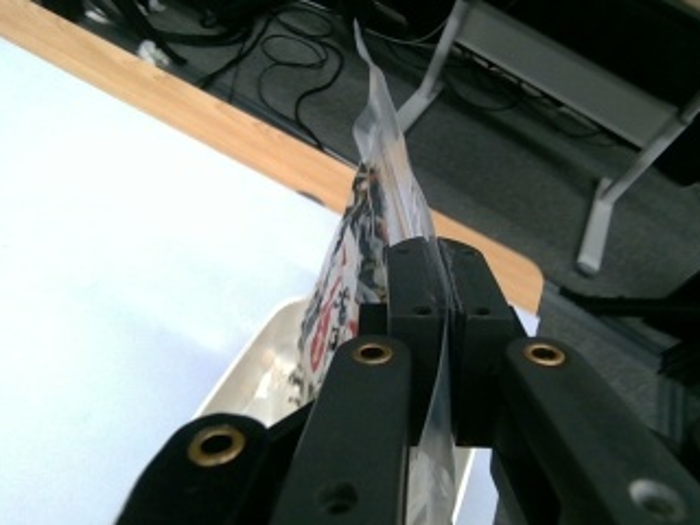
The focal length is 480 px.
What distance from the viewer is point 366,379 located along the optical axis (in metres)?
0.07

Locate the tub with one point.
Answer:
(254, 383)

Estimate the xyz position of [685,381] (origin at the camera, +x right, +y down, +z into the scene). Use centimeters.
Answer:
(89.6, 31.9, 119.3)

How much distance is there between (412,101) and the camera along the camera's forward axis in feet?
5.25

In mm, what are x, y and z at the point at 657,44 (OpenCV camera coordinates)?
(868, -616, 1267)

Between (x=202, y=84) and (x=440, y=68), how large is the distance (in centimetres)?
75.4

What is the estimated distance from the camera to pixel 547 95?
1.48 metres

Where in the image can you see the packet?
(368, 252)

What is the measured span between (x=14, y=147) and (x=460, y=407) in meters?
0.46

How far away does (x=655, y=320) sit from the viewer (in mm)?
1224

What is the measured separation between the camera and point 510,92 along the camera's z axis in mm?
1827

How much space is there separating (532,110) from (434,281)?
6.354ft

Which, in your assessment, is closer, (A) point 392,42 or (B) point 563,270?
(B) point 563,270

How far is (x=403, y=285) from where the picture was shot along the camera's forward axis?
0.09m

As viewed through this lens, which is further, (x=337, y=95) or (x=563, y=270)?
(x=337, y=95)

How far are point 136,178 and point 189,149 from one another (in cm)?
5.5

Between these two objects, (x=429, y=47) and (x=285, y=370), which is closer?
(x=285, y=370)

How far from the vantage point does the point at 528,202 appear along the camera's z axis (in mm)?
1493

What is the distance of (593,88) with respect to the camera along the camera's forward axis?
1380 millimetres
